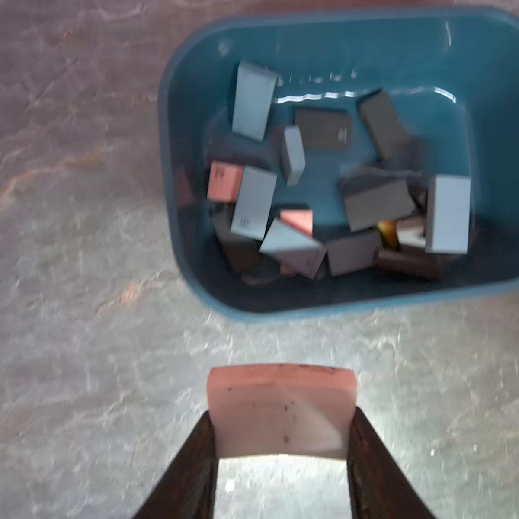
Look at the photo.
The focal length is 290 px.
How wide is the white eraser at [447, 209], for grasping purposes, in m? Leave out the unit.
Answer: 0.028
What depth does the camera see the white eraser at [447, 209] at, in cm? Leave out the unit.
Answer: 18.7
